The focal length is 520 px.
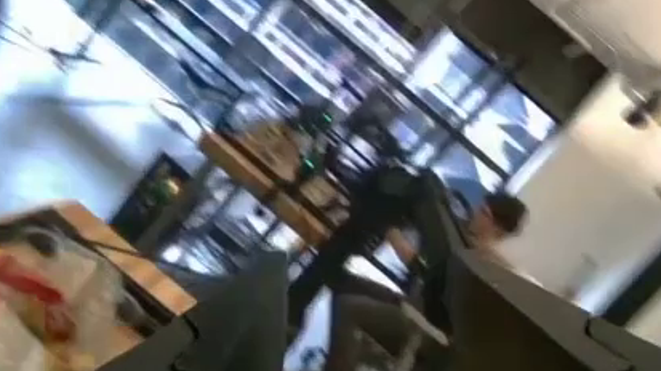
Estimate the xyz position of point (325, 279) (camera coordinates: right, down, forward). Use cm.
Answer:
(-0.7, 13.1, 72.8)

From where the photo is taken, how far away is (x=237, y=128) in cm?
233.3

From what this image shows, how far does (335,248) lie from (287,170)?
1.58m

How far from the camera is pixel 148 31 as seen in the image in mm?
4607

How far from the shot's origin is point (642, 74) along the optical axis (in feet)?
13.45

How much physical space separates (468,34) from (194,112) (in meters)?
2.49

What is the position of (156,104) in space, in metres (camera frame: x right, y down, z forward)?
(-1.584, -0.733, 4.685)

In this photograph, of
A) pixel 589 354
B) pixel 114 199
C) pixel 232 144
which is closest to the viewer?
pixel 589 354

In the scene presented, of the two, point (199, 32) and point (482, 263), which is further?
point (199, 32)

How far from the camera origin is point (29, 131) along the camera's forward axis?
9.603 ft

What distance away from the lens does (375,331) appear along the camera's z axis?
2.27 m

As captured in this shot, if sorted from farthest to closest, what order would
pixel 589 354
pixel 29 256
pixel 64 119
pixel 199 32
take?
pixel 199 32 > pixel 64 119 > pixel 29 256 > pixel 589 354

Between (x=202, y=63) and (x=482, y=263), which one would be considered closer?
(x=482, y=263)

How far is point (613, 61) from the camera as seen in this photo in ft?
13.84

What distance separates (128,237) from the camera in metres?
2.57

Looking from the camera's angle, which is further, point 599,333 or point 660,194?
point 660,194

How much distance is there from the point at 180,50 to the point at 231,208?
2.04 meters

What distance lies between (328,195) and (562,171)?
273.4 centimetres

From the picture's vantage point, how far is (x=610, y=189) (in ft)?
13.69

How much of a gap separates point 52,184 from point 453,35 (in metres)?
3.32

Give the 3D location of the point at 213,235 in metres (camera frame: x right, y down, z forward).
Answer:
(-0.671, 0.289, 2.972)

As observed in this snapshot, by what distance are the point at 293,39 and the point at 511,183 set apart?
7.348ft

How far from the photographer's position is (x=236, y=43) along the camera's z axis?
15.030 ft
